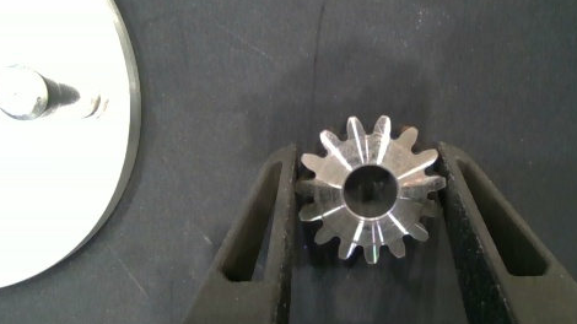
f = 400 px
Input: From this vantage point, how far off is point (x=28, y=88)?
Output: 111 mm
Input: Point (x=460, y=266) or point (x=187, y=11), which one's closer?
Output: Point (x=460, y=266)
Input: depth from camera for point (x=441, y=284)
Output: 134 mm
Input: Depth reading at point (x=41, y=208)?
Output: 145 mm
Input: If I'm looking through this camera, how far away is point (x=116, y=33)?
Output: 132 mm
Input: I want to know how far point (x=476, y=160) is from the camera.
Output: 126 mm
